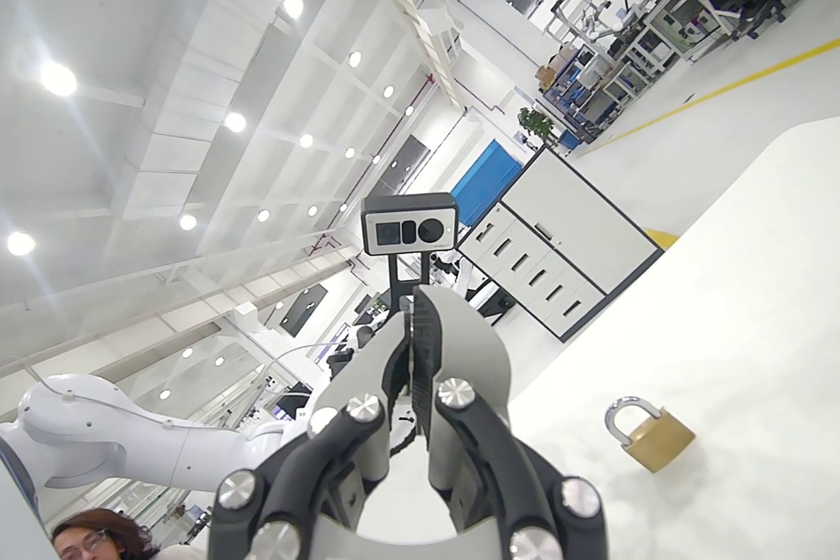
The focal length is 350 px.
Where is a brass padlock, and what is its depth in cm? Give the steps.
Position in the image: (651, 435)
Opposite edges: (613, 403), (677, 456)
Size in pixels = √((677 − 613)² + (456 − 403)²) = 83 px
True size ≈ 6.3 cm
Depth = focal length × true size ÷ size in pixels = 350 × 6.3 ÷ 83 = 26.6 cm
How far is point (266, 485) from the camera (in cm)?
7.2
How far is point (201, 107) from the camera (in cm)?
309.8
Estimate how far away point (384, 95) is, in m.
5.638
